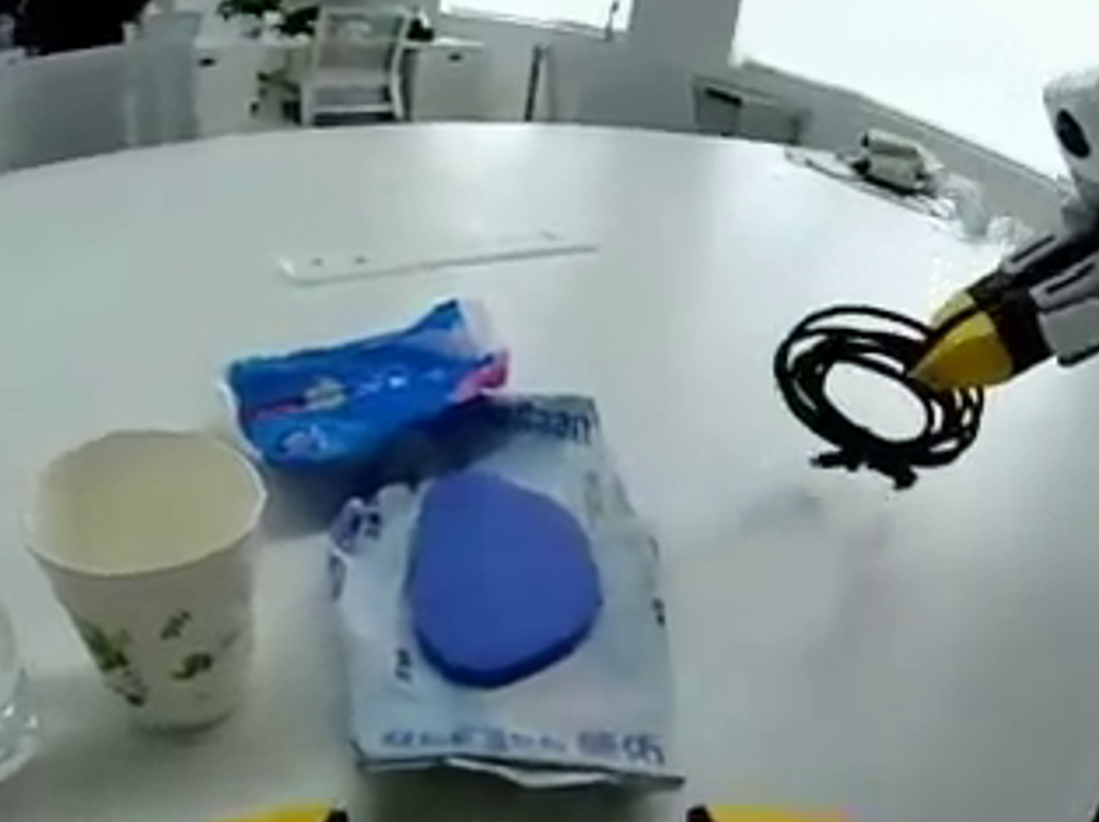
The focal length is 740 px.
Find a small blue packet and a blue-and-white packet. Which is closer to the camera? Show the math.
Small blue packet: at (330, 407), depth: about 32.8 cm
Blue-and-white packet: at (593, 715), depth: about 24.3 cm
Comparison: 24.3 < 32.8
Closer to the camera: blue-and-white packet
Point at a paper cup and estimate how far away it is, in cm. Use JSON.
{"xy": [141, 515], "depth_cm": 21.5}
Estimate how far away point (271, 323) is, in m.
0.460
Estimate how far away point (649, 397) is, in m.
0.446
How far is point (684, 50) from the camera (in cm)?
281.0
